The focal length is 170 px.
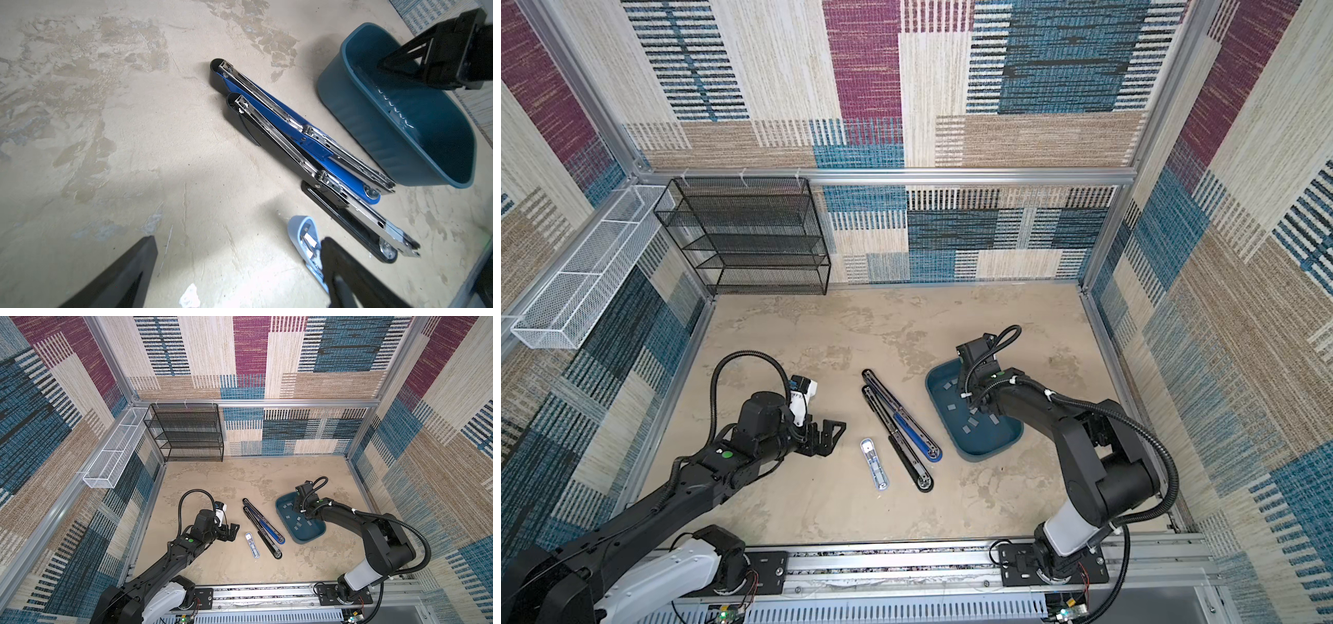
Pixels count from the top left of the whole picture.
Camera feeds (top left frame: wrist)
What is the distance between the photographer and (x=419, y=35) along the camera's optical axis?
0.749 ft

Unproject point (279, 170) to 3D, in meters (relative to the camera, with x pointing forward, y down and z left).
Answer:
(0.220, 0.026, -0.054)

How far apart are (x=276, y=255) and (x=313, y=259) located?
37 millimetres

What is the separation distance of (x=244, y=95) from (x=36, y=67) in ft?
0.709

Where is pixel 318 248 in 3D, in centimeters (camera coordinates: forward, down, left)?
(18.5, 10.0, -8.8)

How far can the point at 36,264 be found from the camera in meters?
0.132

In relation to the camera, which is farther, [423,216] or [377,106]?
[423,216]

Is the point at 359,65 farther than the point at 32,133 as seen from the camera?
Yes

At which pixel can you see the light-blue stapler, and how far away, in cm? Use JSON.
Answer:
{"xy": [303, 231], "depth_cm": 17.3}

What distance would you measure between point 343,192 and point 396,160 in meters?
0.116

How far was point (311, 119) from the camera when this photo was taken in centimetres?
26.6

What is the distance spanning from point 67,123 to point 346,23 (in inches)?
20.97

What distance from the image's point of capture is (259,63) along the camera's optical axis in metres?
0.269

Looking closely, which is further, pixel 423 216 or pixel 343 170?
pixel 423 216

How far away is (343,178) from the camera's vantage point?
0.771ft

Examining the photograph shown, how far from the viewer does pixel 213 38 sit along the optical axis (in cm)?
25.7

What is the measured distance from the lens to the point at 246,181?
0.663ft

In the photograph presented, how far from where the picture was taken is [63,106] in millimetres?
170
